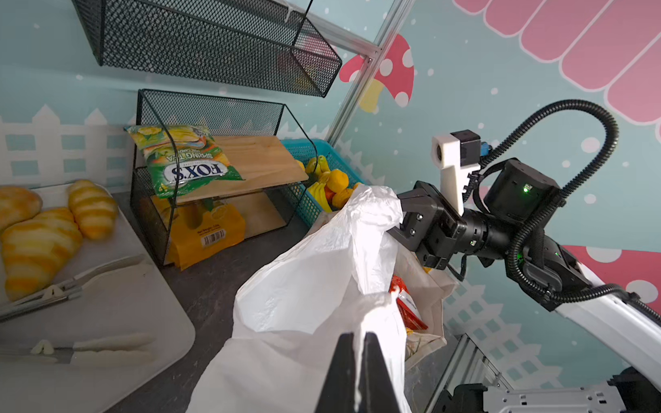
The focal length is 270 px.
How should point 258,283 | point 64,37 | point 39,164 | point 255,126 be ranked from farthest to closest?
point 255,126
point 39,164
point 64,37
point 258,283

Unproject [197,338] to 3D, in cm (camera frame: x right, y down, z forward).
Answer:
(-22.0, 20.7, 49.1)

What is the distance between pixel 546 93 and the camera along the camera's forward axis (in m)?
0.557

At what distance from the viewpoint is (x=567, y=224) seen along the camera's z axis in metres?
0.573

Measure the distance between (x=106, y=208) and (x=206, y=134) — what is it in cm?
21.4

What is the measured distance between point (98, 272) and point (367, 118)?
0.747 meters

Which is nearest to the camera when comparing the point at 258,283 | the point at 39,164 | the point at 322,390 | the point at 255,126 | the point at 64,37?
the point at 322,390

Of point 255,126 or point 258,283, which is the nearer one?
point 258,283

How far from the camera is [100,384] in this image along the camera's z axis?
1.328 feet

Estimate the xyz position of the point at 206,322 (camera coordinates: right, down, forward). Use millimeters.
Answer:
(-215, 191, 513)

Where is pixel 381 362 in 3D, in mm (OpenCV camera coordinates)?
(15, 41, 78)

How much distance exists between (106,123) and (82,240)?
0.667ft

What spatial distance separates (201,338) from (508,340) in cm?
74.9

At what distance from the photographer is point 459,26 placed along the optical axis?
654 mm

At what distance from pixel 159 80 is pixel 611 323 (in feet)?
2.570

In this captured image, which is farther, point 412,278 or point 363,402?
point 412,278

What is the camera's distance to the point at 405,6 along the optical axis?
0.728 m

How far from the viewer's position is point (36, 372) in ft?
1.279

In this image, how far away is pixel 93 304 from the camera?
18.05 inches

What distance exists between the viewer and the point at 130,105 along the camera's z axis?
54.5 centimetres

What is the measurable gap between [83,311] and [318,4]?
69.4 centimetres

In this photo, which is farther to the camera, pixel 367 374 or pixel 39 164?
pixel 39 164

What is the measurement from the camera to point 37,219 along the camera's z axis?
46.9 cm
